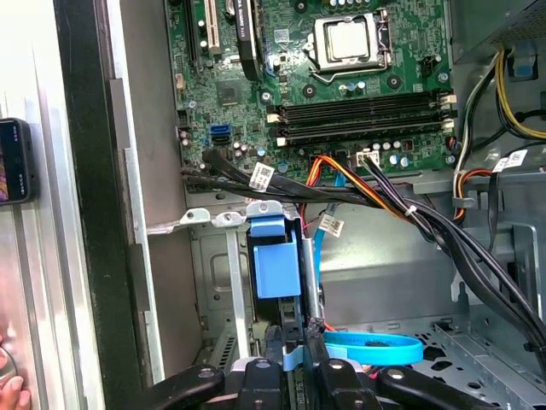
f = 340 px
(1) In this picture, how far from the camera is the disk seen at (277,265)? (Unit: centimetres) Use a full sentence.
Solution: The scene depth at the disk seen at (277,265) is 16.1 centimetres.
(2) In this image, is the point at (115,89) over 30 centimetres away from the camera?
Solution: no
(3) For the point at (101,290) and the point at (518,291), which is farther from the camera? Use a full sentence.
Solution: Seen from the camera, of the point at (101,290) and the point at (518,291) the further one is the point at (518,291).
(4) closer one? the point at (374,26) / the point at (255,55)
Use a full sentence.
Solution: Measured from the camera, the closer of the point at (374,26) and the point at (255,55) is the point at (255,55).
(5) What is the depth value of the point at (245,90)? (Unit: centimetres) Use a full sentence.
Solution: The depth of the point at (245,90) is 30.2 centimetres.
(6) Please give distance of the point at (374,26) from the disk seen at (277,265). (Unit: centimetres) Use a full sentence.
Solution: The Euclidean distance from the point at (374,26) to the disk seen at (277,265) measures 24.6 centimetres.
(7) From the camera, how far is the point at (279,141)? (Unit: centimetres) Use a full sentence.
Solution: The point at (279,141) appears at a camera distance of 28.6 centimetres.
